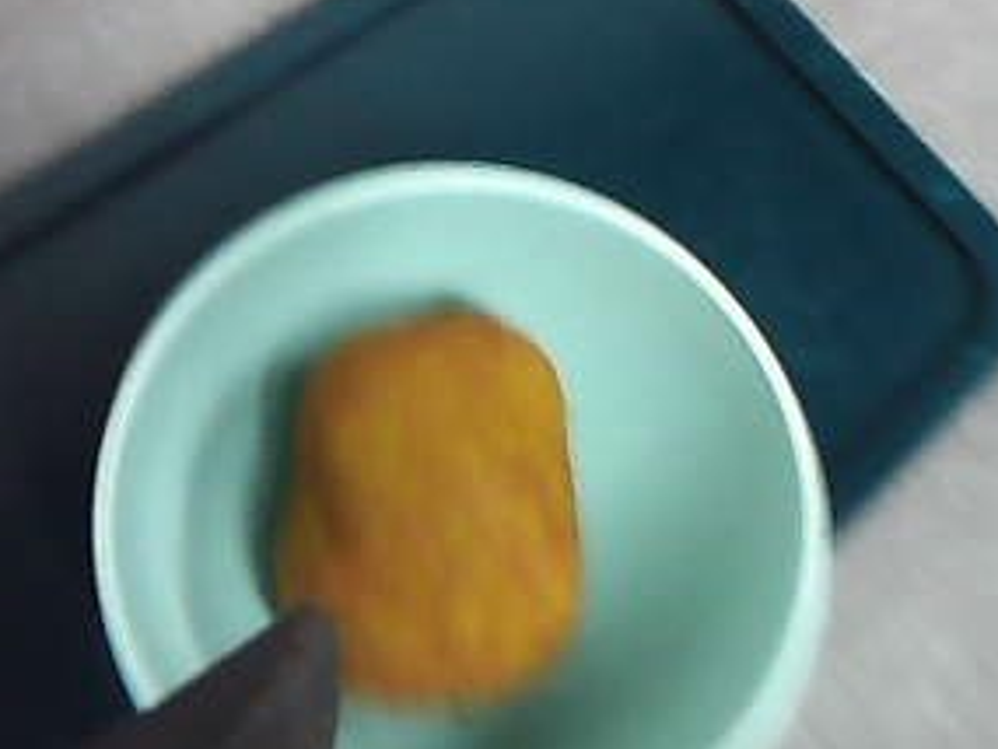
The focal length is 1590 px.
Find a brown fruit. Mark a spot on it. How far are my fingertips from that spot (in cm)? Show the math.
Where the fingertips would meet: pixel (735, 643), depth: about 12.3 cm
Brown fruit: pixel (428, 530), depth: about 27.9 cm
Ahead = object depth - fingertip depth = 27.9 - 12.3 = 15.6 cm
Right of the fingertips: about -5.3 cm
Down from the fingertips: about 1.8 cm
Distance = sqrt(ahead^2 + right^2 + down^2) = sqrt(15.6^2 + (-5.3)^2 + 1.8^2) = 16.6 cm
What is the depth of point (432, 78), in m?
0.359
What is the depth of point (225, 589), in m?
0.293
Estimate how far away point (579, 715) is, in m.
0.298
